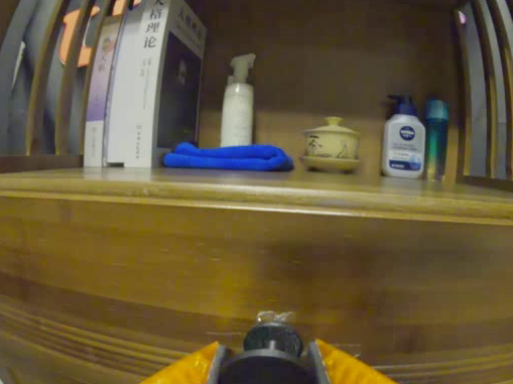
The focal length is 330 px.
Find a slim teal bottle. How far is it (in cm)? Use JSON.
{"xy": [435, 133], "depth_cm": 43.5}
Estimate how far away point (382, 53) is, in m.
0.434
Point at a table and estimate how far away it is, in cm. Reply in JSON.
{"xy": [284, 192], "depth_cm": 14.1}
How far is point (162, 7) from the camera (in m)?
0.294
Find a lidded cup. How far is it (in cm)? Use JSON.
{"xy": [332, 143], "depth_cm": 39.4}
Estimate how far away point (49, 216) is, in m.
0.147
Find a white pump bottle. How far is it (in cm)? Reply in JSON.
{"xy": [237, 103], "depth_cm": 42.5}
